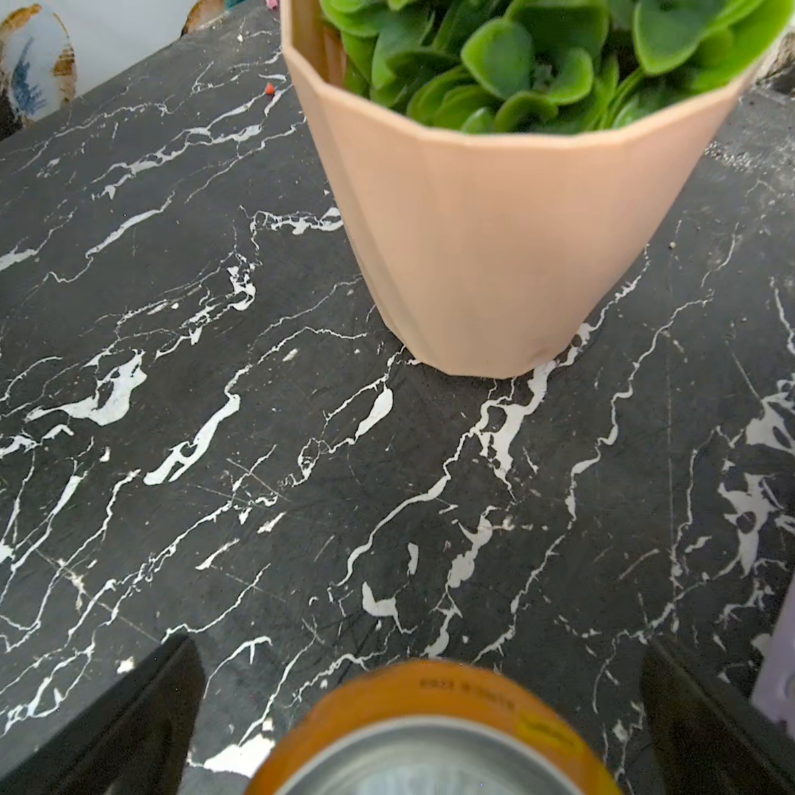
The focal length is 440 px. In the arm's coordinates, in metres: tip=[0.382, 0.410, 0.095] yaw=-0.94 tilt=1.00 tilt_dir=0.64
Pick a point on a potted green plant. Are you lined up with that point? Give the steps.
Potted green plant: at (492, 226)
Going straight down, the gripper lands at: (428, 668)
Offset right in the picture ≈ 0.020 m
Offset up in the picture ≈ 0.100 m
Picture right, in the arm's axes = (cos(yaw), sin(yaw)) = (cos(-0.94), sin(-0.94)) = (0.590, -0.808)
Picture up, in the arm's axes = (-sin(yaw), cos(yaw)) = (0.808, 0.590)
Move = offset right * picture right + offset up * picture up = 0.020 * (0.590, -0.808) + 0.100 * (0.808, 0.590) = (0.093, 0.043) m
New position = tip + move = (0.382, 0.410) + (0.093, 0.043) = (0.475, 0.453) m
Length of the move = sqrt(0.093^2 + 0.043^2) = 0.102 m
Lined up (within 0.02 m)? 0.102 >= 0.02, so no
